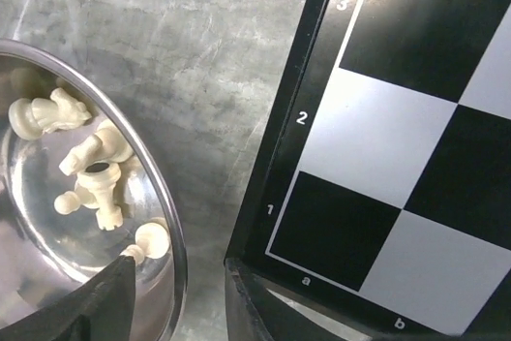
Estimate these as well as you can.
If you packed items into a bag while scanning the picture left to right, would the small cream pawn at column 151, row 247 go in after the white pawn at column 40, row 115? yes
Rotate the picture 270 degrees clockwise. Does the white pawn at column 40, row 115 end up above or below the small cream pawn at column 151, row 247? below
If y increases upward from the bottom of the image, is the y of the white pawn at column 40, row 115 minus the y of the small cream pawn at column 151, row 247 positive or negative? positive
Should the operator aim the camera further right or left to push the black-and-white checkered board at column 441, row 201 out of the frame sooner? left
